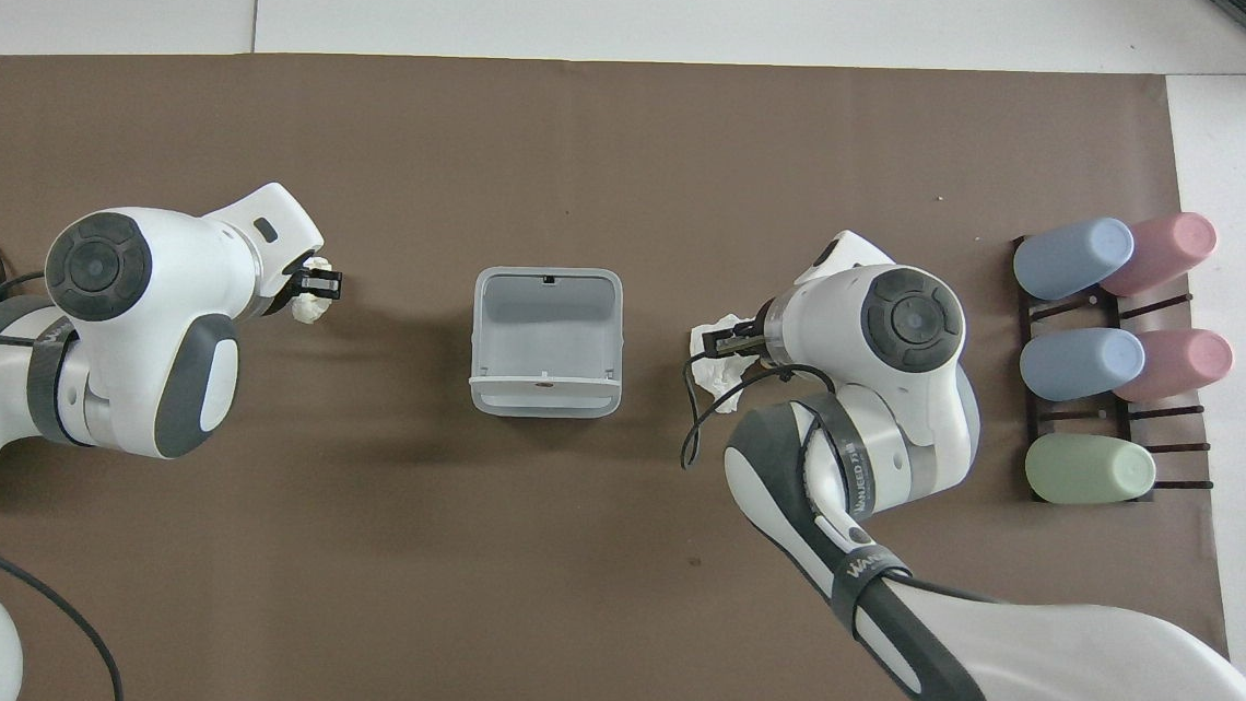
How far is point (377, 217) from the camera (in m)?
0.898
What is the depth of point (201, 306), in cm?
53.5
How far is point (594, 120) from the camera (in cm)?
92.5
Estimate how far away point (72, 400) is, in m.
0.516
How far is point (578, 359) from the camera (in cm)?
87.7
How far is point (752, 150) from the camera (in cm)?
92.2
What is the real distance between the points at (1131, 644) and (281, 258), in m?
0.617
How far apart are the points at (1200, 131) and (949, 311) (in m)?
0.718
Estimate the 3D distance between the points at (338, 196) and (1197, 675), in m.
0.860
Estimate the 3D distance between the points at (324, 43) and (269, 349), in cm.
38.7
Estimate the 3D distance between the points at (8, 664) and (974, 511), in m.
0.892
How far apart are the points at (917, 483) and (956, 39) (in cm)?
67.5
